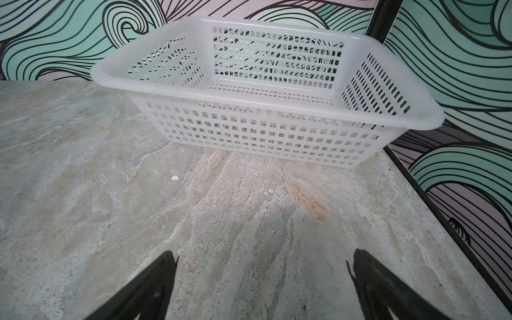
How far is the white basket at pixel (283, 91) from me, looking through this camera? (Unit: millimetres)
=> Its depth is about 379 mm.
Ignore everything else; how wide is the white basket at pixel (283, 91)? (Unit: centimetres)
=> Looks like 34 cm.
